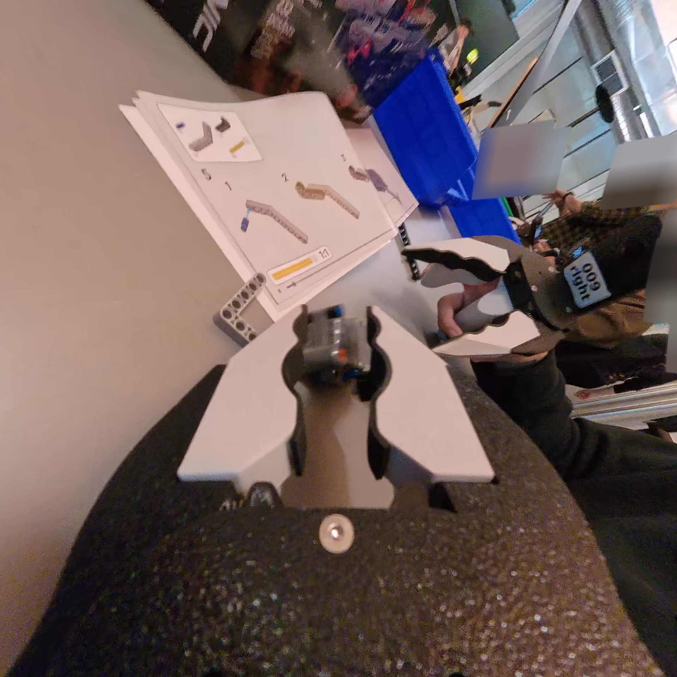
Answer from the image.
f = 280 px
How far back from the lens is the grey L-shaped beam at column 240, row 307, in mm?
~140 mm
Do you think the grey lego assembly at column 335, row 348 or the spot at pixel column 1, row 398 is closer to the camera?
the spot at pixel column 1, row 398
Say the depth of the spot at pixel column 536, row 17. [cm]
~480.4 cm
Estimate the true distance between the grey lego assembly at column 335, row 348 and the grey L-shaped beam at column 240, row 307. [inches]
~2.0 in
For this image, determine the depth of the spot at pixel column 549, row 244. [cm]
~164.5 cm
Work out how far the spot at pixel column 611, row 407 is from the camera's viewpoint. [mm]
~2209 mm
